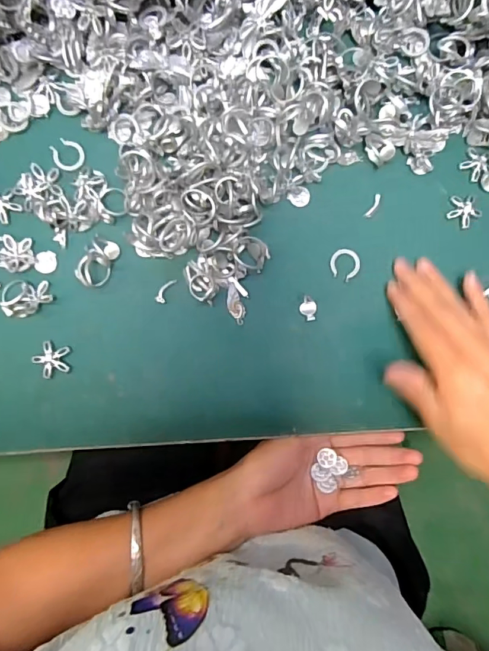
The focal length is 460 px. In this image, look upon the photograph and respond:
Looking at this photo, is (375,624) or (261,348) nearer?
(375,624)

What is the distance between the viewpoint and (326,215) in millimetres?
340

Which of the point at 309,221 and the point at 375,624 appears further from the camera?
the point at 309,221

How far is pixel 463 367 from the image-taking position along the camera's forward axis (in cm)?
28.3

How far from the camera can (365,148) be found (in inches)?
13.41

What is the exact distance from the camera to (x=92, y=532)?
0.327 metres

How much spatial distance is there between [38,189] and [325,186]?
203mm

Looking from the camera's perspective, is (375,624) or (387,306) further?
(387,306)

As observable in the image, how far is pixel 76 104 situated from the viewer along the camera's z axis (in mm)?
337

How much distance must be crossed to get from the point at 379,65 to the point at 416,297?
173mm

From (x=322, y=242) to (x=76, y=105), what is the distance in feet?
0.659

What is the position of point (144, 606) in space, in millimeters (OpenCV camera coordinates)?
(-46, 130, 212)

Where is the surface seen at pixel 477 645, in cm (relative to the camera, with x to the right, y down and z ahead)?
(55.0, 75.8, 106.1)

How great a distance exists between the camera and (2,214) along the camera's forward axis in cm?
32.8

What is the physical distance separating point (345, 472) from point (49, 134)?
1.093 feet

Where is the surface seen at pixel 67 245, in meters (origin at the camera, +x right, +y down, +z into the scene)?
(-0.124, -0.056, 0.330)

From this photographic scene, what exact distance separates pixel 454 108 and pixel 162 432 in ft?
1.006

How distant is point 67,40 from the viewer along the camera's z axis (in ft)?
1.061

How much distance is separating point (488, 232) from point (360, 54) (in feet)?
0.532

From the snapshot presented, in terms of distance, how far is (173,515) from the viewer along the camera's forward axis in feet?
1.076

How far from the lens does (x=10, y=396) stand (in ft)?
1.057
